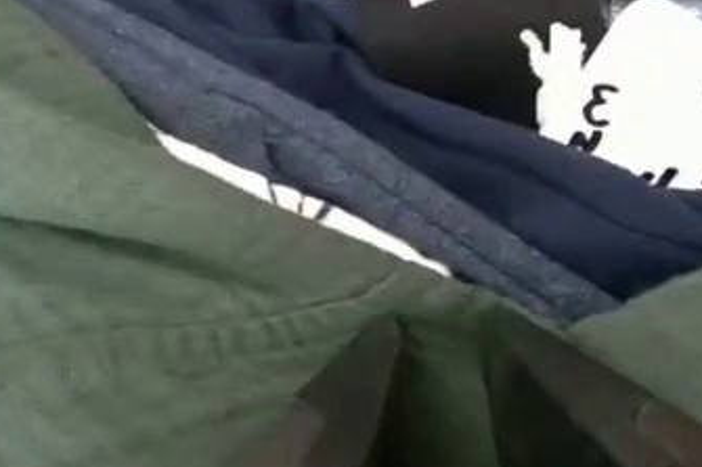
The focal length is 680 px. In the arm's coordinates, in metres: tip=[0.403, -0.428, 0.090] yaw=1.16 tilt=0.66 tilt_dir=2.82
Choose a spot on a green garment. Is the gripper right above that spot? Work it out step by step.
Green garment: at (441, 290)
Where the gripper would land: (441, 357)
Offset right in the picture ≈ 0.000 m
Offset up in the picture ≈ 0.010 m
Picture right, in the arm's axes = (cos(yaw), sin(yaw)) = (cos(1.16), sin(1.16)) = (0.399, 0.917)
Picture up, in the arm's axes = (-sin(yaw), cos(yaw)) = (-0.917, 0.399)
Move = offset right × picture right + offset up × picture up = 0.000 × (0.399, 0.917) + 0.010 × (-0.917, 0.399) = (-0.009, 0.004) m
New position = tip + move = (0.403, -0.428) + (-0.009, 0.004) = (0.394, -0.424) m
Length of the move = √((-0.009)² + 0.004²) = 0.010 m
Lined up (within 0.02 m)? 0.010 < 0.02, so yes
